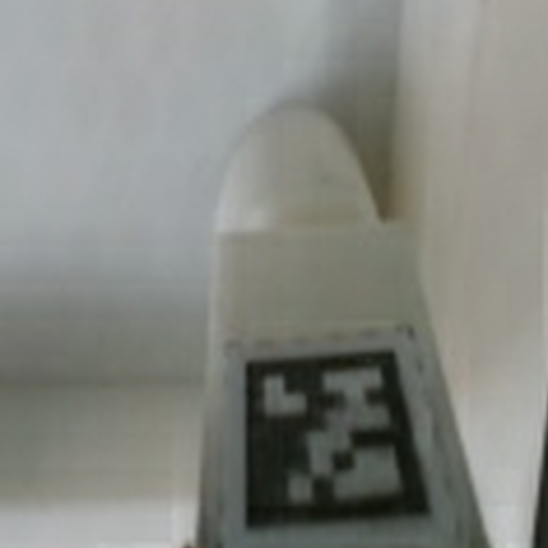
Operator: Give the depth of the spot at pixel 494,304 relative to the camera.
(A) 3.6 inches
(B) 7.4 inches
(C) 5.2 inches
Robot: (C) 5.2 inches
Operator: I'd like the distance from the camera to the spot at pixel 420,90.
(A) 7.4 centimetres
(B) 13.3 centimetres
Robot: (B) 13.3 centimetres
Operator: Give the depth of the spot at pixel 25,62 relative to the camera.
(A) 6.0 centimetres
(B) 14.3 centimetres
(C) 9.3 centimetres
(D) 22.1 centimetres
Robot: (B) 14.3 centimetres
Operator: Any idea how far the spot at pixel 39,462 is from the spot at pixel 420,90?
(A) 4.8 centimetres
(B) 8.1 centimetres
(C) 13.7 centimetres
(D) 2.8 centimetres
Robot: (B) 8.1 centimetres
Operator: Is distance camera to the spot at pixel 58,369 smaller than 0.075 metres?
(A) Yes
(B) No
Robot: (B) No
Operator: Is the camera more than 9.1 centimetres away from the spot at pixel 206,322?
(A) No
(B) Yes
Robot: (B) Yes
